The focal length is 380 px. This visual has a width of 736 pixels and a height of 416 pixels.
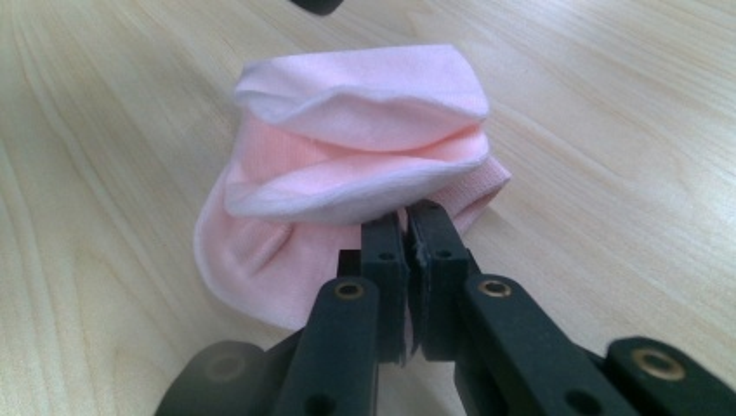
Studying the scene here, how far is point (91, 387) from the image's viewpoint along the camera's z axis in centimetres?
10.2

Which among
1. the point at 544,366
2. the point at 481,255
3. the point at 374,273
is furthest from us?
the point at 481,255

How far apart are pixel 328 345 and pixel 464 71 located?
0.089 m

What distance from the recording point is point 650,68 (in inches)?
6.59

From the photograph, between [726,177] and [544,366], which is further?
[726,177]

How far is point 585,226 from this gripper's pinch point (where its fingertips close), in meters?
0.064

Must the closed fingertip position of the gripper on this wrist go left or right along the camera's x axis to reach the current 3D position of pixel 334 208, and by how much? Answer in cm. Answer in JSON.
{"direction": "left", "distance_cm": 1.7}

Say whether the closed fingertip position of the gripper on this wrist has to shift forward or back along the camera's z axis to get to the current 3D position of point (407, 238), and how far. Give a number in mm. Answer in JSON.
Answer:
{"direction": "back", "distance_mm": 22}

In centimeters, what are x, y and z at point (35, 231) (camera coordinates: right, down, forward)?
(-11.5, 0.8, 13.0)

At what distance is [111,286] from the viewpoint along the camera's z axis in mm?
117

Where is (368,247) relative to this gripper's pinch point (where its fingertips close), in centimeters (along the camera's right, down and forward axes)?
(-0.9, 0.2, -3.3)

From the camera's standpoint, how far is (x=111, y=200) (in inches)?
5.35

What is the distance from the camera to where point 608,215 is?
12.6 centimetres

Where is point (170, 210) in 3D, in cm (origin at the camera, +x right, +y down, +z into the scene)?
(-6.9, 0.1, 13.2)

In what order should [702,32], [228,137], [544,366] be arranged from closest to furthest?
[544,366]
[228,137]
[702,32]

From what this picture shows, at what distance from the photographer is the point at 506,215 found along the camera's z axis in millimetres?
127

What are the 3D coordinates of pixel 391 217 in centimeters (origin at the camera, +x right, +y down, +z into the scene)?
(0.6, 0.2, 9.3)

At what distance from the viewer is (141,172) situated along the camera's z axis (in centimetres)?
14.2

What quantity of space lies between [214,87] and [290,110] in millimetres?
91

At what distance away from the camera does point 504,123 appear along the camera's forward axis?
151 millimetres

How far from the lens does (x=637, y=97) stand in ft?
0.514

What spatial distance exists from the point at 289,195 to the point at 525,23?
0.164 meters

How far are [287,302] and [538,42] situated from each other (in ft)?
0.556

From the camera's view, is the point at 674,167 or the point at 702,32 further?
the point at 702,32

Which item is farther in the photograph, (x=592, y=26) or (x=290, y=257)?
(x=592, y=26)

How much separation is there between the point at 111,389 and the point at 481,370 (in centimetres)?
9.8

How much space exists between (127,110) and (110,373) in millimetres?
111
